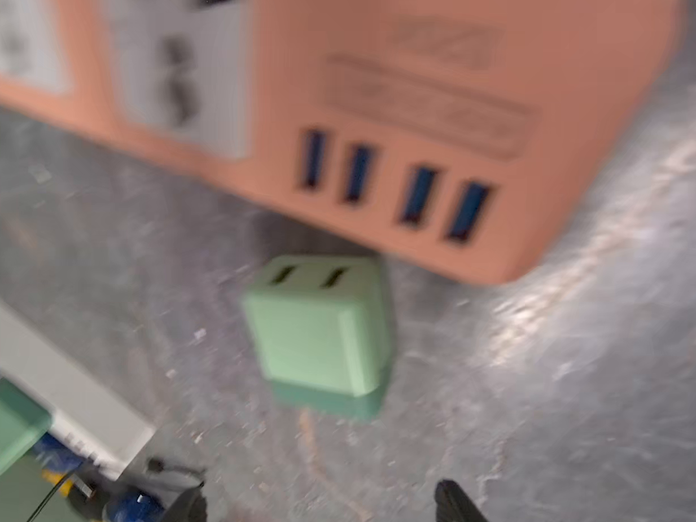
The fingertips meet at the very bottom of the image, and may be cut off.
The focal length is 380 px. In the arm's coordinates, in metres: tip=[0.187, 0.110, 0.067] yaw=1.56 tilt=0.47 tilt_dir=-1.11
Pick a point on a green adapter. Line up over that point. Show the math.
Green adapter: pixel (320, 334)
Where the gripper would land: (366, 407)
Gap right in the picture ≈ -0.017 m
Gap up in the picture ≈ 0.021 m
Picture right, in the arm's axes = (cos(yaw), sin(yaw)) = (cos(1.56), sin(1.56)) = (0.011, 1.000)
Picture up, in the arm's axes = (-sin(yaw), cos(yaw)) = (-1.000, 0.011)
Move = gap right * picture right + gap up * picture up = -0.017 * (0.011, 1.000) + 0.021 * (-1.000, 0.011) = (-0.021, -0.017) m
Goal = tip + move = (0.187, 0.110) + (-0.021, -0.017) = (0.166, 0.093) m
Distance to move = sqrt((-0.021)^2 + (-0.017)^2) = 0.027 m
Lined up before the move (within 0.02 m)? 0.027 >= 0.02, so no
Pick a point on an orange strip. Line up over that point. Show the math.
Orange strip: pixel (370, 93)
Where the gripper would land: (366, 407)
Gap right in the picture ≈ -0.004 m
Gap up in the picture ≈ 0.085 m
Picture right, in the arm's axes = (cos(yaw), sin(yaw)) = (cos(1.56), sin(1.56)) = (0.011, 1.000)
Picture up, in the arm's axes = (-sin(yaw), cos(yaw)) = (-1.000, 0.011)
Move = gap right * picture right + gap up * picture up = -0.004 * (0.011, 1.000) + 0.085 * (-1.000, 0.011) = (-0.085, -0.003) m
Goal = tip + move = (0.187, 0.110) + (-0.085, -0.003) = (0.102, 0.107) m
Distance to move = sqrt((-0.085)^2 + (-0.003)^2) = 0.085 m
Lined up before the move (within 0.02 m)? 0.085 >= 0.02, so no
